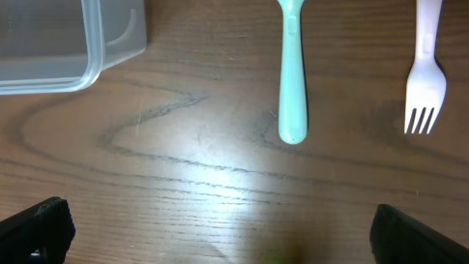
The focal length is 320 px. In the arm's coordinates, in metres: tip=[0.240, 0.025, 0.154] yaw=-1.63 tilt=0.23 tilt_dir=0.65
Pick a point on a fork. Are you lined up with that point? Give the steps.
Fork: pixel (426, 83)
Going straight down, the gripper lands at: (249, 104)
Gap right in the picture: about 0.125 m
Gap up in the picture: about 0.022 m
Picture right, in the arm's axes = (cos(yaw), sin(yaw)) = (cos(-1.63), sin(-1.63)) = (-0.059, -0.998)
Picture up, in the arm's axes = (-sin(yaw), cos(yaw)) = (0.998, -0.059)
Move = gap right * picture right + gap up * picture up = 0.125 * (-0.059, -0.998) + 0.022 * (0.998, -0.059) = (0.015, -0.126) m
New position = tip + move = (0.240, 0.025) + (0.015, -0.126) = (0.255, -0.101) m
Length of the move = sqrt(0.015^2 + (-0.126)^2) = 0.127 m
Lined up (within 0.02 m)? 0.127 >= 0.02, so no
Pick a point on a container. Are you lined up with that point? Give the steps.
Container: pixel (27, 5)
Going straight down, the gripper lands at: (249, 104)
Gap right in the picture: about -0.190 m
Gap up in the picture: about 0.079 m
Picture right, in the arm's axes = (cos(yaw), sin(yaw)) = (cos(-1.63), sin(-1.63)) = (-0.059, -0.998)
Picture up, in the arm's axes = (-sin(yaw), cos(yaw)) = (0.998, -0.059)
Move = gap right * picture right + gap up * picture up = -0.190 * (-0.059, -0.998) + 0.079 * (0.998, -0.059) = (0.090, 0.185) m
New position = tip + move = (0.240, 0.025) + (0.090, 0.185) = (0.330, 0.210) m
Length of the move = sqrt(0.090^2 + 0.185^2) = 0.206 m
Lined up (within 0.02 m)? 0.206 >= 0.02, so no
